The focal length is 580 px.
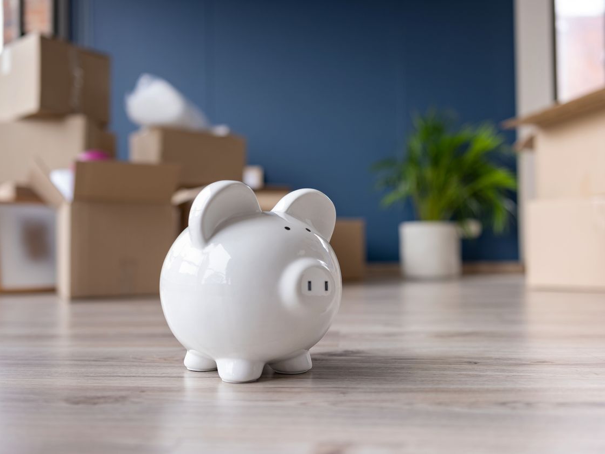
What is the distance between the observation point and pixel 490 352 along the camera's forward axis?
2.99 feet

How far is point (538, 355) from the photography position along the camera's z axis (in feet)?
2.89

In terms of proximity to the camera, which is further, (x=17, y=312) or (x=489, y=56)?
(x=489, y=56)

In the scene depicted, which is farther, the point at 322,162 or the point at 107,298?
the point at 322,162

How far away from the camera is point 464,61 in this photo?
11.2 feet

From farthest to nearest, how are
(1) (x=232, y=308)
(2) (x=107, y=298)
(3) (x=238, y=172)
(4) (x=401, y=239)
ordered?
(4) (x=401, y=239) → (3) (x=238, y=172) → (2) (x=107, y=298) → (1) (x=232, y=308)

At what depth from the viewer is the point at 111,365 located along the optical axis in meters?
0.85

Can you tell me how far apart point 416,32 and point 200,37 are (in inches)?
50.7

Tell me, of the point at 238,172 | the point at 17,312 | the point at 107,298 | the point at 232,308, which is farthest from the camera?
the point at 238,172

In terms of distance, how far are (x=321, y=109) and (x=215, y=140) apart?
127 cm

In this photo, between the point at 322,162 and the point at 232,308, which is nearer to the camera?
the point at 232,308

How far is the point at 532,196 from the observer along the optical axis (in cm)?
330

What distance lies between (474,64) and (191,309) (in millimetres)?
3150

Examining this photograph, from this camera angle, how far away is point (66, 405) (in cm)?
63

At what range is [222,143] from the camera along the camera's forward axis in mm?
2351

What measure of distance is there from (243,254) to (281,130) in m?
2.83

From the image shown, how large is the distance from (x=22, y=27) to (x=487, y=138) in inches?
98.2

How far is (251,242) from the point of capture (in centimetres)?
68

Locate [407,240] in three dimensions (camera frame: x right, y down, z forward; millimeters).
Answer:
(567, 73, 3111)

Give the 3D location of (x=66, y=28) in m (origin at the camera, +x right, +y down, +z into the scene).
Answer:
(-1.31, -1.10, 3.26)

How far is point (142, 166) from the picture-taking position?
1.94 meters

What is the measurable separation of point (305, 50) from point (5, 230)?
6.53 ft

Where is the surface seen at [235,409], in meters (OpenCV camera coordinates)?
(-0.07, 0.19, 0.61)
